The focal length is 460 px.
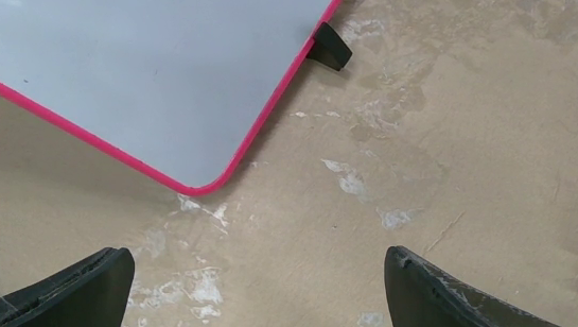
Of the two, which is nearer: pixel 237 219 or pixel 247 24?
pixel 247 24

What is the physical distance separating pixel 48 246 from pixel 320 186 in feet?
0.650

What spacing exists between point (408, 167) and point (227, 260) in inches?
5.42

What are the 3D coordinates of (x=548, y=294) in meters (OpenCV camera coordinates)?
(0.165, 0.083, 0.287)

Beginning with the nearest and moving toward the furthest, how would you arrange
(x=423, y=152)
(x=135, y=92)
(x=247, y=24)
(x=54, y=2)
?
(x=54, y=2), (x=135, y=92), (x=247, y=24), (x=423, y=152)

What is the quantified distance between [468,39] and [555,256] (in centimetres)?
15.6

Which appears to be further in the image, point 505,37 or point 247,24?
point 505,37

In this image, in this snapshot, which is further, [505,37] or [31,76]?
[505,37]

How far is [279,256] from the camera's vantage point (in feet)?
0.998

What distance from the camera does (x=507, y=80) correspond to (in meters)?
0.315

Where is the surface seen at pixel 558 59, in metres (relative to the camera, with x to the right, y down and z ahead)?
(0.184, -0.070, 0.316)

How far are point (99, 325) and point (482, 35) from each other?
0.306m

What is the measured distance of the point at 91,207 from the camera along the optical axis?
1.051 feet

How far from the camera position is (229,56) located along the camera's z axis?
277mm

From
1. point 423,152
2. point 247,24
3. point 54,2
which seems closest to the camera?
point 54,2

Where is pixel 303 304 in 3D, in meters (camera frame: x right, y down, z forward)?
(0.010, 0.093, 0.297)

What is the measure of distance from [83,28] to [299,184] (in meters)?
0.161

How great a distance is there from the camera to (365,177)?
12.19 inches

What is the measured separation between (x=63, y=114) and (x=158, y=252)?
11.8 centimetres

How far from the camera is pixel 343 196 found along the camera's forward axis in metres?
0.308

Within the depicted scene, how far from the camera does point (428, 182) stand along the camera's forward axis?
1.004 feet

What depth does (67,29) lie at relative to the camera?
22.8 centimetres

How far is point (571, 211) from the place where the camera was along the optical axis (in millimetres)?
296
